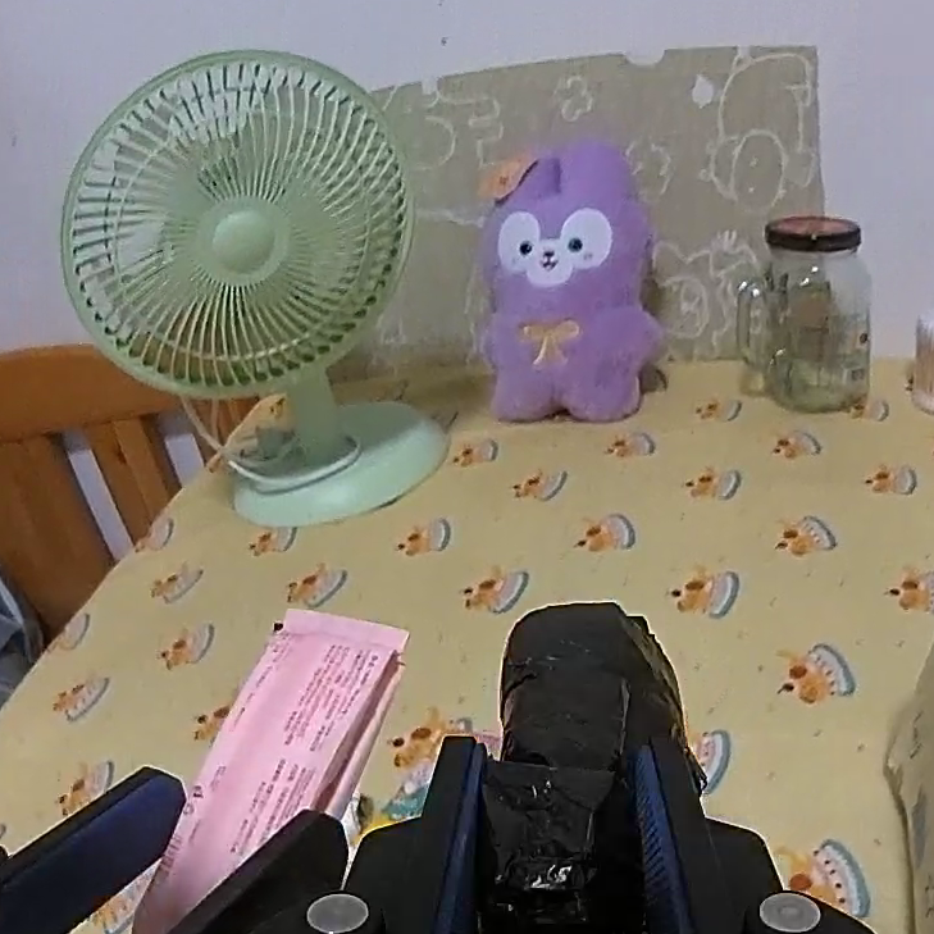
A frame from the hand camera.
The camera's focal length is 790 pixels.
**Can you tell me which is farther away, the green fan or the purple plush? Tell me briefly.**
The purple plush is the more distant one.

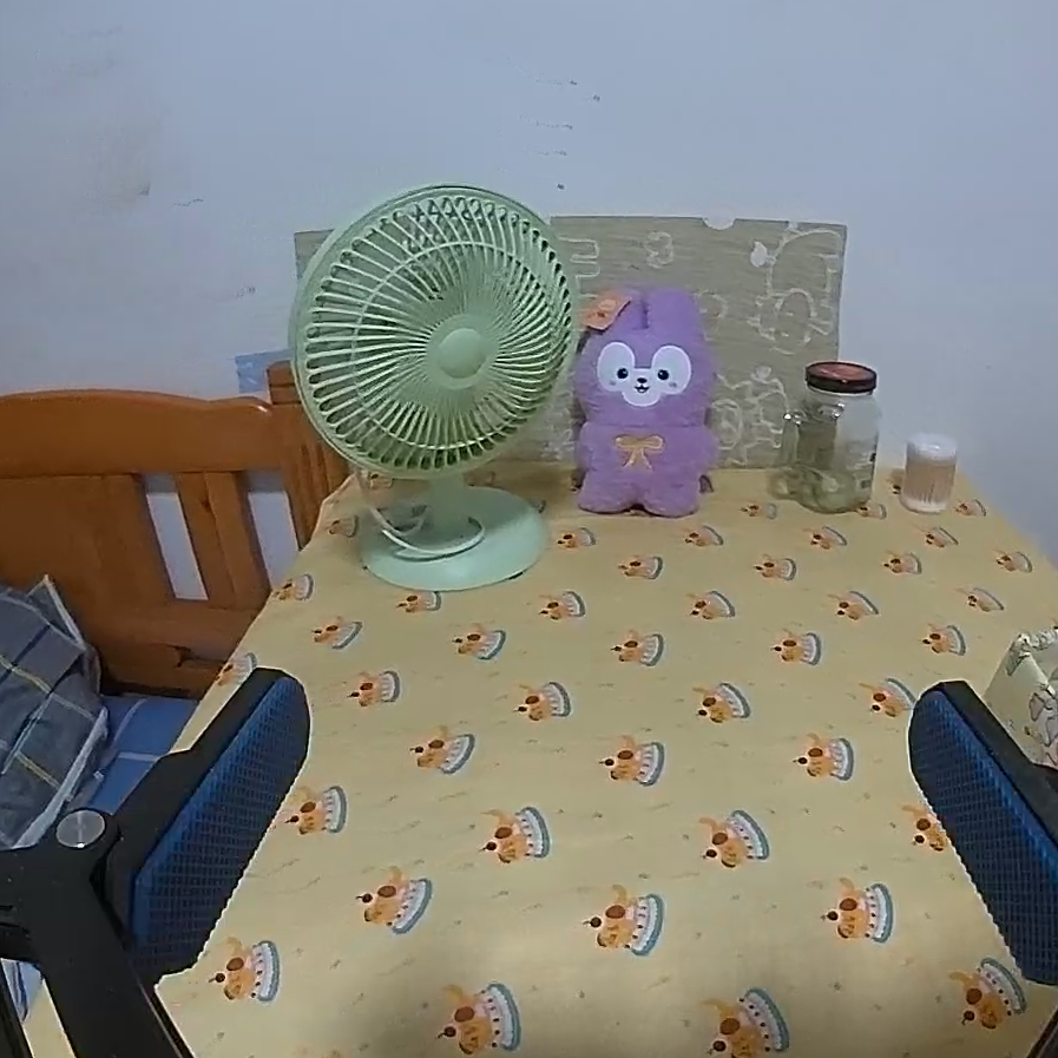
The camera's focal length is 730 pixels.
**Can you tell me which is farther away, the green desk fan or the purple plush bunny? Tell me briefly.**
The purple plush bunny is the more distant one.

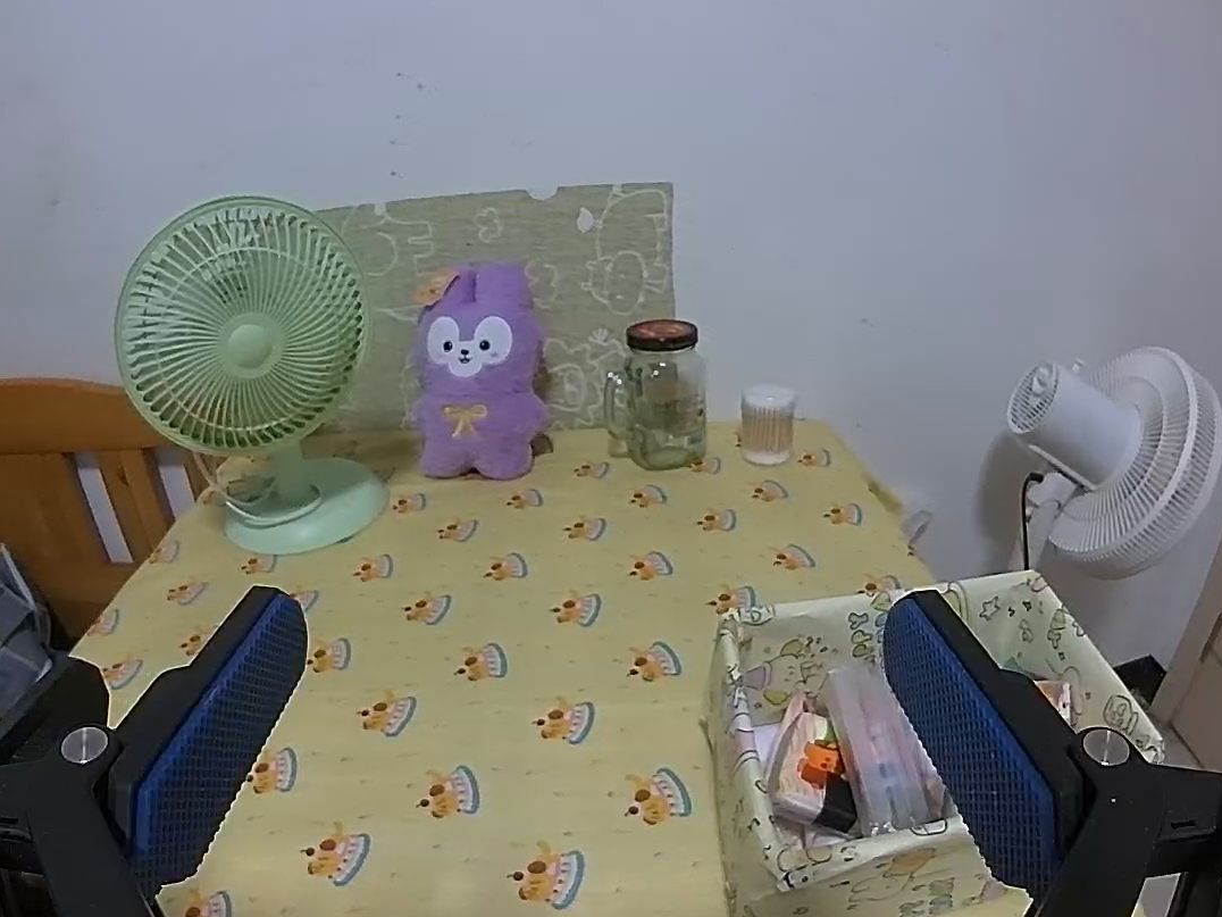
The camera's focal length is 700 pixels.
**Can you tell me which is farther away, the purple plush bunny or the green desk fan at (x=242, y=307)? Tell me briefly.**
The purple plush bunny is the more distant one.

